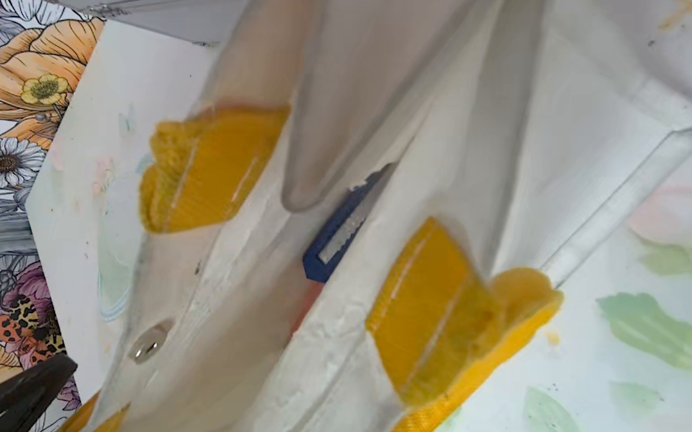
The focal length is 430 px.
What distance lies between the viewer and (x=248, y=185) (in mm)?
125

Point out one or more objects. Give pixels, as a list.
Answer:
- blue art knife (345,228)

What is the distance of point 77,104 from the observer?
0.601 metres

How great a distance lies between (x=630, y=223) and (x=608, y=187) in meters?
0.022

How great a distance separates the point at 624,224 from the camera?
0.260 m

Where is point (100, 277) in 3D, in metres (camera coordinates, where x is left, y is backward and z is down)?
(0.366, -0.596, 0.086)

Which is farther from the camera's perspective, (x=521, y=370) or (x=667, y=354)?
(x=521, y=370)

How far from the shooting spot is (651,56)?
0.249 metres

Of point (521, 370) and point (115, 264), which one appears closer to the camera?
point (521, 370)

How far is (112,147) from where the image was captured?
554 millimetres

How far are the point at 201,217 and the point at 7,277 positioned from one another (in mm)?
867

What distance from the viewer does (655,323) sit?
0.837 ft

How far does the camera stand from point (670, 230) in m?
0.249

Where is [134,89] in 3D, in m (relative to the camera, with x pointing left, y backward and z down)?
(0.267, -0.516, -0.147)

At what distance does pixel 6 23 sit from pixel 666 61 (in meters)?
0.645

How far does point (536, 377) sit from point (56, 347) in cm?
82.0

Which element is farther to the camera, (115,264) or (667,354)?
(115,264)

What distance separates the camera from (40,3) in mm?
493
